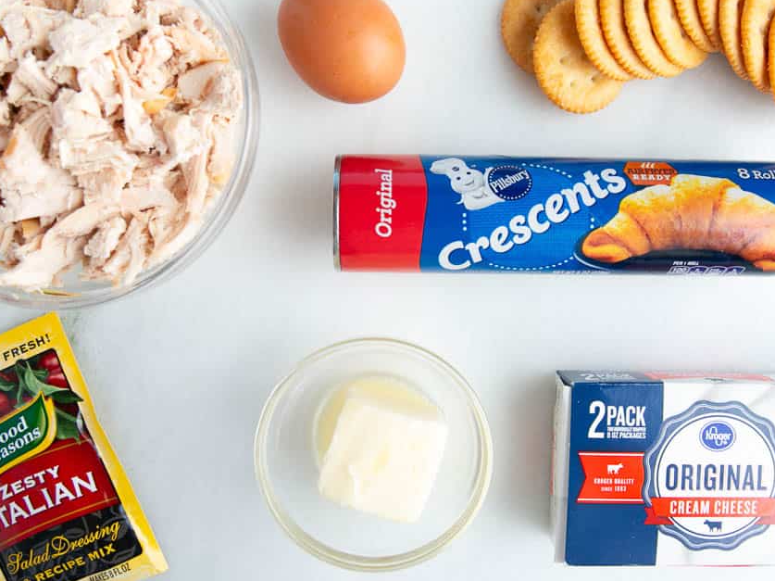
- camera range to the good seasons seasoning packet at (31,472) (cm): 42
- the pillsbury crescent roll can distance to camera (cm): 38
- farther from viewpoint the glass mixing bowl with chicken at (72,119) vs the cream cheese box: cream cheese box
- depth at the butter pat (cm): 38
